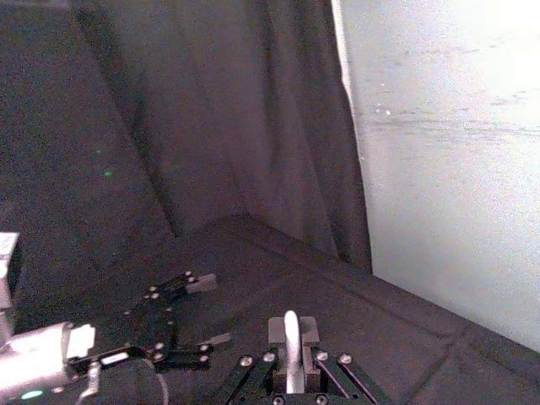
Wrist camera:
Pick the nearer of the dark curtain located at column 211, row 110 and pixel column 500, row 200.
pixel column 500, row 200
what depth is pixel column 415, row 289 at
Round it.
roughly 85cm
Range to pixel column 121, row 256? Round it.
roughly 74cm
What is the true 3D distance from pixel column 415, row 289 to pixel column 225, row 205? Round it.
roughly 53cm
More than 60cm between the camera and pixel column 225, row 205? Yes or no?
yes
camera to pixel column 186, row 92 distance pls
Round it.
roughly 71cm
